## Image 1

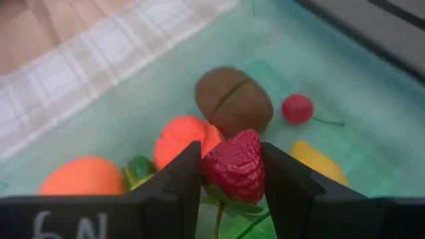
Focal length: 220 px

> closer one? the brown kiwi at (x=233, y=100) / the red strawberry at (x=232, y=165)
The red strawberry.
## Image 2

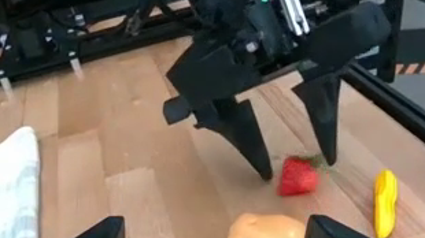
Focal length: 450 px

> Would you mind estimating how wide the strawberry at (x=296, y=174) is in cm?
3.0 cm.
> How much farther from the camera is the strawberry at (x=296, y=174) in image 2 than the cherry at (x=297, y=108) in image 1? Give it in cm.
17.9 cm.
